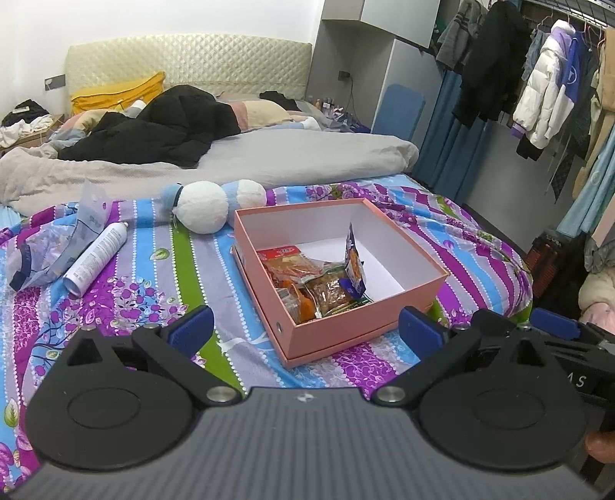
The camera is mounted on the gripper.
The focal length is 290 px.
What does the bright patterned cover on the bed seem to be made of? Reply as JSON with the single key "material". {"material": "fabric"}
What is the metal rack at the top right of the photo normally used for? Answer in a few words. Hanging clothes
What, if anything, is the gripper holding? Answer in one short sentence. The gripper isn't holding anything.
Is pixel (323,114) nearer the camera than the sheet at (162,277), or is it the reverse? the sheet at (162,277)
I'd like the distance from the camera to the white spray can at (96,257). (in cm) 49.4 centimeters
What's the 3D distance pixel (489,294) to the sheet at (162,277) (cm)? 83.0 centimeters
